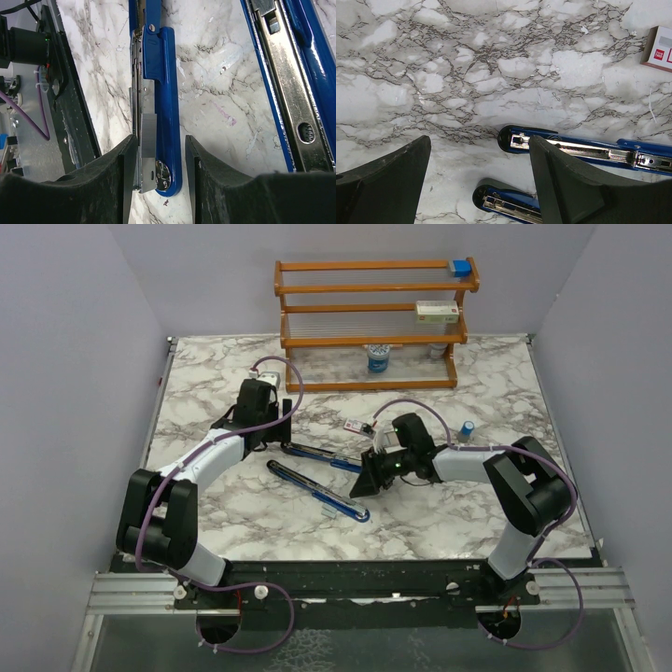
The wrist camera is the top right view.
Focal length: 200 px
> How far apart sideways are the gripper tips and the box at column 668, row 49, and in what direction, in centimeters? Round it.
right by 20 cm
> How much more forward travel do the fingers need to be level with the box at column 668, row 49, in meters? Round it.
approx. 0.10 m
